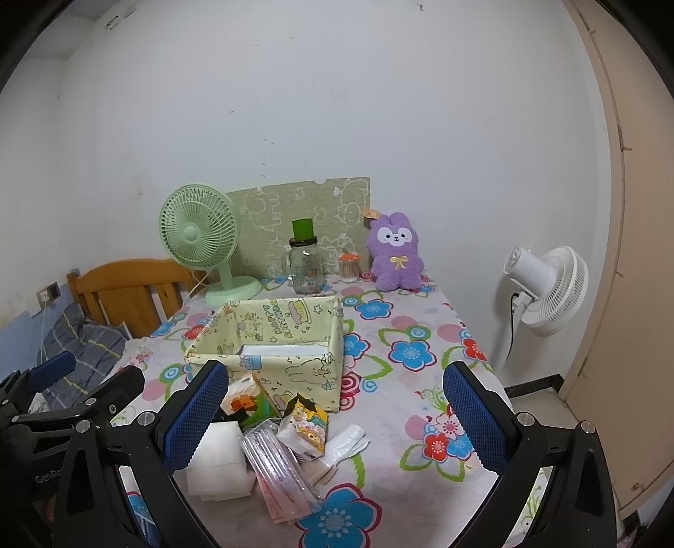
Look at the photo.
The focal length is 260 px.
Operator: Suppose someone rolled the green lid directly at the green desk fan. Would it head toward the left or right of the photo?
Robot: Left.
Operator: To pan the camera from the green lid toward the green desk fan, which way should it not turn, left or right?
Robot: Right.
